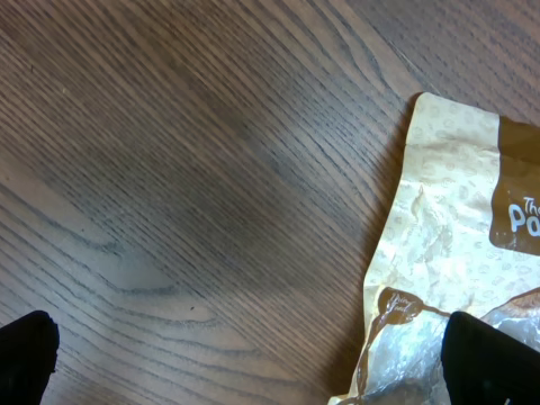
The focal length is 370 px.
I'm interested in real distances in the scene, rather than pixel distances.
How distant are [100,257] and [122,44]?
10.8 centimetres

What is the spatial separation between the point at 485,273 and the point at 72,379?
9.64 inches

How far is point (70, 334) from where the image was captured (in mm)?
199

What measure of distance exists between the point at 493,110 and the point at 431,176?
44 mm

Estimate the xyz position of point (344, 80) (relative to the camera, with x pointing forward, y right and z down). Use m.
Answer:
(0.180, 0.036, -0.059)

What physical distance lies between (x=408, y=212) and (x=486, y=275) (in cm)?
6.2

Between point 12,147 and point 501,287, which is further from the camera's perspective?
point 501,287

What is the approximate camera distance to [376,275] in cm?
20.4

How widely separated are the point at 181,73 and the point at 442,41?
12.6 cm

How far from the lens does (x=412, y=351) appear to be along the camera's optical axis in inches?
8.44

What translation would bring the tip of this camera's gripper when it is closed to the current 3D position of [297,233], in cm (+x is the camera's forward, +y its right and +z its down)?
(10.1, 2.2, -1.7)

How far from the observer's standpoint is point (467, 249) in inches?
8.03

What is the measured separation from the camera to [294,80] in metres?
0.177

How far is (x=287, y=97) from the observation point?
0.179 meters

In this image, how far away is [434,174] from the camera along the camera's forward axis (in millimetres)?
193

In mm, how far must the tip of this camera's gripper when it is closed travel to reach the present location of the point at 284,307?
115

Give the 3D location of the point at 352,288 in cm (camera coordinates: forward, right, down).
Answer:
(20.6, 4.5, 4.8)

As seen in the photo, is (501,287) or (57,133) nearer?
(57,133)

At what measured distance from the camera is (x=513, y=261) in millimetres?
212

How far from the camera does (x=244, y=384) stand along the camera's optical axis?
216mm

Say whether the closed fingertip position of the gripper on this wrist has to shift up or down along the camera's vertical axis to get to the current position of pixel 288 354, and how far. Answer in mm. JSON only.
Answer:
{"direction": "down", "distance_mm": 55}

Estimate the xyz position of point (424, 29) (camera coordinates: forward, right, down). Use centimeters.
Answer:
(17.8, 7.3, -8.2)

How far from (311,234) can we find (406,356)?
9.3cm

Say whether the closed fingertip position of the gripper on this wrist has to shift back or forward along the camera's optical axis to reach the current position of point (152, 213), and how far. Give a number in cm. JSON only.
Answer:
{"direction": "forward", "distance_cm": 9.1}
